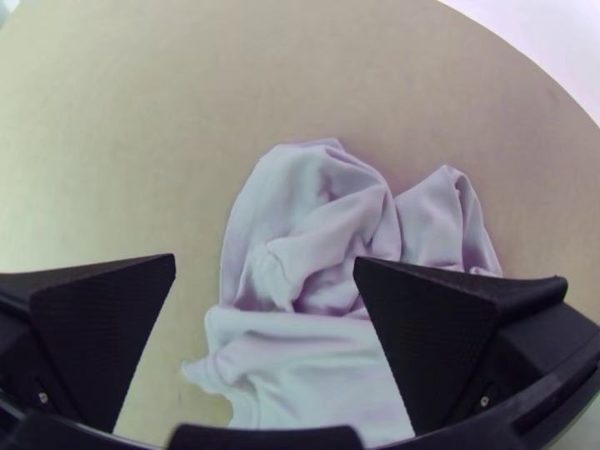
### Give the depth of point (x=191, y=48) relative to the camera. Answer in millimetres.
Roughly 217mm

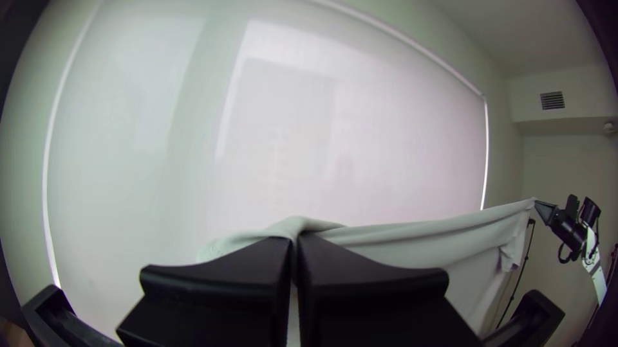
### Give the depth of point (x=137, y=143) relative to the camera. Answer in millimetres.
Roughly 476mm

